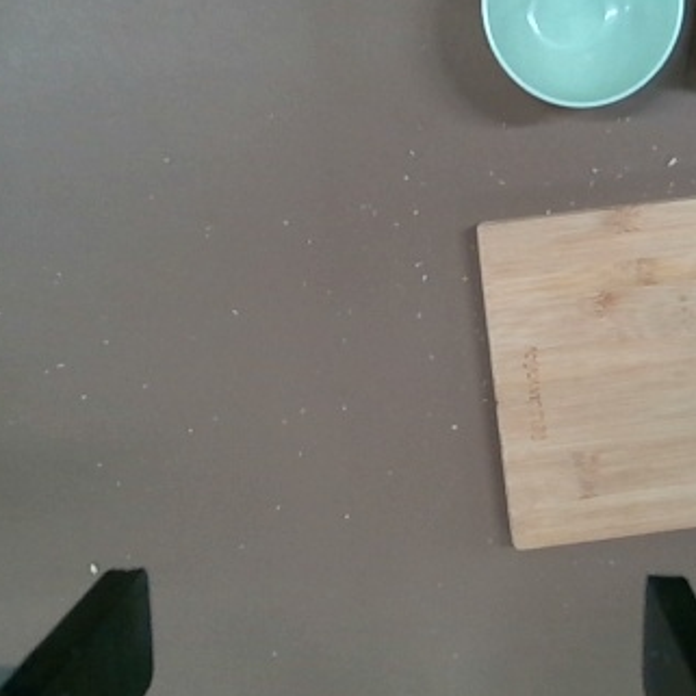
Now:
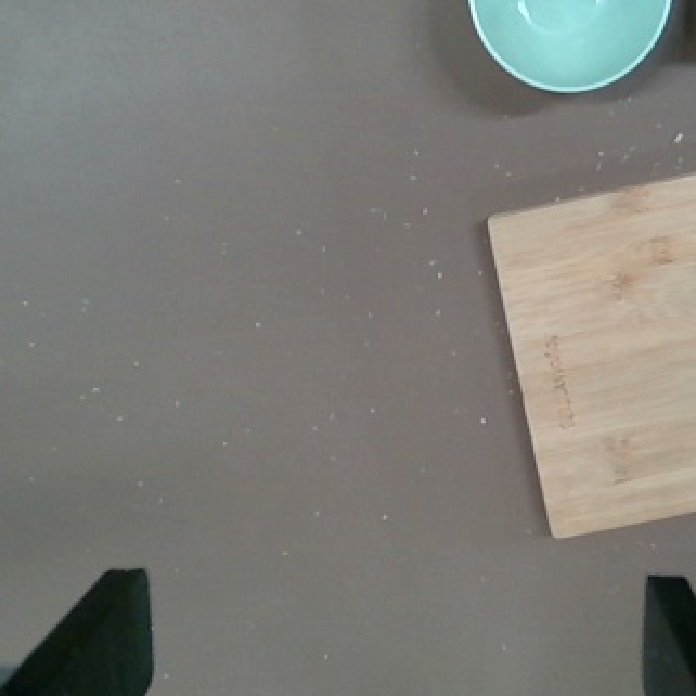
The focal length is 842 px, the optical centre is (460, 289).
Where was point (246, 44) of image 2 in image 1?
[249, 27]
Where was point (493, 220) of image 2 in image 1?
[482, 227]
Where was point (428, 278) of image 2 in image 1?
[412, 279]
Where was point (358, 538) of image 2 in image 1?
[318, 536]
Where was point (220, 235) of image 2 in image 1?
[204, 218]
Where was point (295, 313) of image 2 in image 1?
[275, 303]
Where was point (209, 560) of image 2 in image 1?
[163, 548]
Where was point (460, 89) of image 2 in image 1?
[462, 94]
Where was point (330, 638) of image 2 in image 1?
[280, 635]
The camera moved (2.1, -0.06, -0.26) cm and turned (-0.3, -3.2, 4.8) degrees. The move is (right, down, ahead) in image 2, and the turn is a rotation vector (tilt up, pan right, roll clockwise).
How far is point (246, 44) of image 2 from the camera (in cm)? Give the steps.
Match in image 1: (249, 27)
Lens distortion: small
With the camera's turn undone = (249, 27) rotated by (0.3, 3.2, -4.8) degrees = (277, 42)
Shift in x = 277 - 246 = 31 px
Pixels from centre = 277 - 460 = -183 px
Depth = (focal length * move right - pixels from centre * move ahead) / shift = (842 * 2.1 - (-183) * (-0.26)) / 31 = (1768.2 - 47.58) / 31 = 1720.62 / 31 = 55.5 cm
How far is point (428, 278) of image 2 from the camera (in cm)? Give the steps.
Match in image 1: (412, 279)
Lens distortion: small
With the camera's turn undone = (412, 279) rotated by (0.3, 3.2, -4.8) degrees = (458, 277)
Shift in x = 458 - 428 = 30 px
Pixels from centre = 458 - 460 = -2 px
Depth = (focal length * move right - pixels from centre * move ahead) / shift = (842 * 2.1 - (-2) * (-0.26)) / 30 = (1768.2 - 0.52) / 30 = 1767.68 / 30 = 58.9 cm
